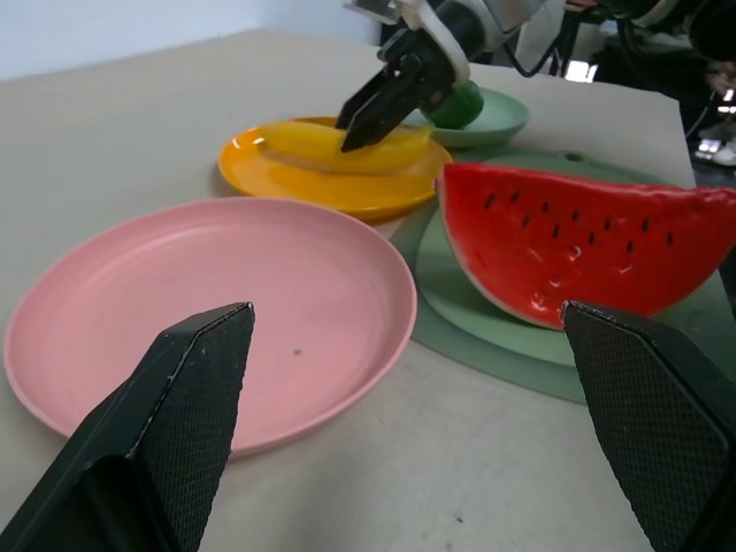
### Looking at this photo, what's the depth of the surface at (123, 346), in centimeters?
~21.9 cm

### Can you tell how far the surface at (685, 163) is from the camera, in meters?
~0.462 m

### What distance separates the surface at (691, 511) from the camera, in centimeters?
~6.2 cm

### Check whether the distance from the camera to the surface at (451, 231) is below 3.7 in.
no

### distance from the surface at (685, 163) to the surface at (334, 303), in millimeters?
~424 mm

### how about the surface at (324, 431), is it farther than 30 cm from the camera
no

